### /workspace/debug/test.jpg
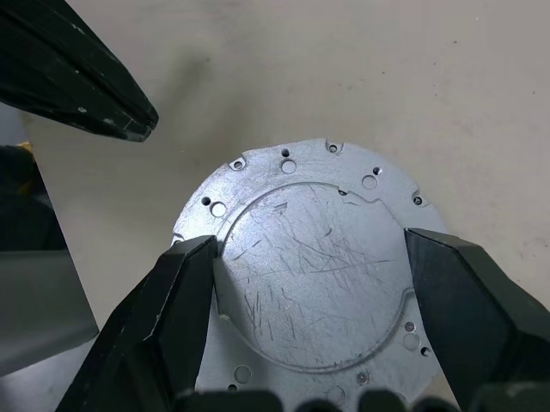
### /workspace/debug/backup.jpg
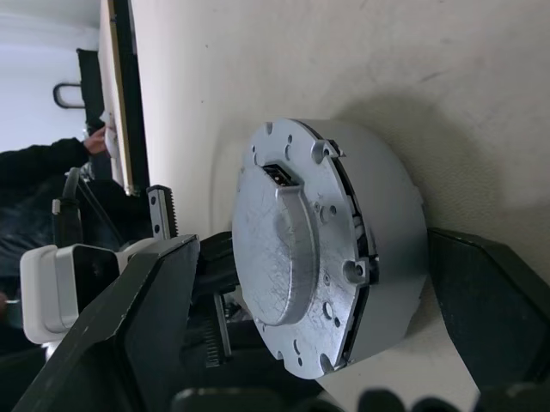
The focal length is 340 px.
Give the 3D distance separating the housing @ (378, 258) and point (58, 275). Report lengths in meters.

0.136

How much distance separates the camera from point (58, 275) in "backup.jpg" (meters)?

0.144

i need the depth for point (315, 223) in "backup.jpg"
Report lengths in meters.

0.096

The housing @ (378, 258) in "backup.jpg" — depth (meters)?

0.085

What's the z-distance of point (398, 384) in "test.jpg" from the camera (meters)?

0.090

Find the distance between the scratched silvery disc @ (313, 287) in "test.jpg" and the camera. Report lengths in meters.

0.095

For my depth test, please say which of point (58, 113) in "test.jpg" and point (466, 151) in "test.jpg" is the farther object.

point (466, 151) in "test.jpg"

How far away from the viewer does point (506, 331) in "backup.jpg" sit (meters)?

0.068

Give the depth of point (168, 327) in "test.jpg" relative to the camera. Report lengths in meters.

0.063

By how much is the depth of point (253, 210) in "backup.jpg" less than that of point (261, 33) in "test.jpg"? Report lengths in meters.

0.044

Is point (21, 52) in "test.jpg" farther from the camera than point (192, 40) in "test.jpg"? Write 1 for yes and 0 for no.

0

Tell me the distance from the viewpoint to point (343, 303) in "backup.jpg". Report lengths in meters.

0.088

